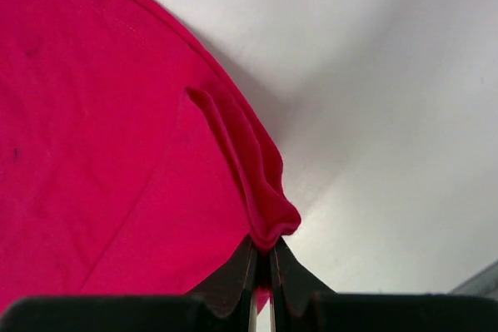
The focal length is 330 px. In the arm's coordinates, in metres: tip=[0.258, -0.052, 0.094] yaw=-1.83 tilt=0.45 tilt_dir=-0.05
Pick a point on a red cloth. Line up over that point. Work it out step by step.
Red cloth: at (141, 167)
Going straight down, the gripper lands at: (258, 237)
Offset right in the picture ≈ -0.096 m
Offset up in the picture ≈ -0.002 m
Picture right, in the arm's axes = (cos(yaw), sin(yaw)) = (cos(-1.83), sin(-1.83)) = (-0.256, -0.967)
Picture up, in the arm's axes = (-sin(yaw), cos(yaw)) = (0.967, -0.256)
Move = offset right × picture right + offset up × picture up = -0.096 × (-0.256, -0.967) + (-0.002) × (0.967, -0.256) = (0.023, 0.093) m
Goal = tip + move = (0.258, -0.052) + (0.023, 0.093) = (0.281, 0.041) m
Length of the move = √(0.023² + 0.093²) = 0.096 m
Lined up already (within 0.02 m)? 0.096 ≥ 0.02, so no
